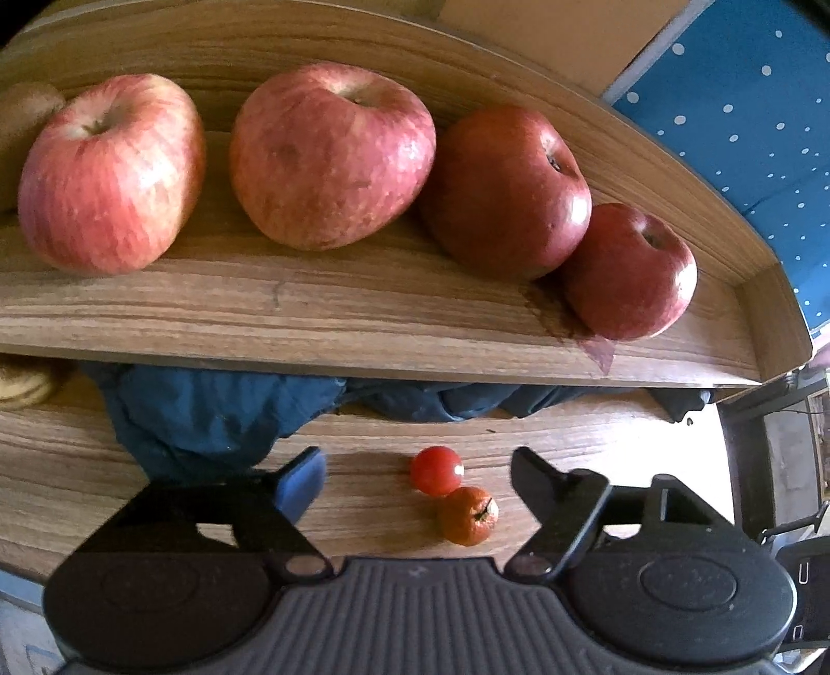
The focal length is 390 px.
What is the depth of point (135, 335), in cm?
9.7
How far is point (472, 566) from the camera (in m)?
0.060
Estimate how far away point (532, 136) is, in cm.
11.2
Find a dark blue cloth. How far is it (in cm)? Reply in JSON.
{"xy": [207, 409], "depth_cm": 12.6}
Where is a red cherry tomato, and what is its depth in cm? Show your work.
Pixel: (437, 470)
Edges: (410, 480), (462, 463)
Apparent size = √((462 − 410)² + (480 − 463)²) = 55 px
Physical size ≈ 2.6 cm
Depth = focal length × physical size ÷ apparent size = 390 × 2.6 ÷ 55 = 18.4 cm
